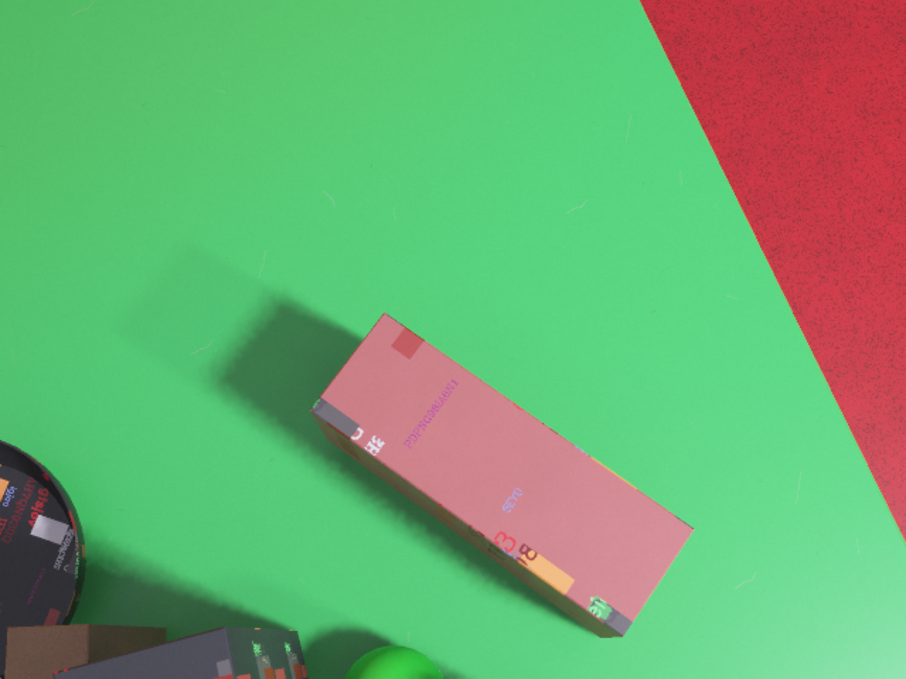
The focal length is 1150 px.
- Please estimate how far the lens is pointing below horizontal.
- approximately 75 degrees
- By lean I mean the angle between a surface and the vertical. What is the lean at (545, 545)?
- approximately 90 degrees
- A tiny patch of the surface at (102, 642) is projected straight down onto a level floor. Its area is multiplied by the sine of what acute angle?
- approximately 0 degrees
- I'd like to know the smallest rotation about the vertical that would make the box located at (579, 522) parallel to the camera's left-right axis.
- approximately 36 degrees
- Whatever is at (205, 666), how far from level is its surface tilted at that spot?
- approximately 0 degrees
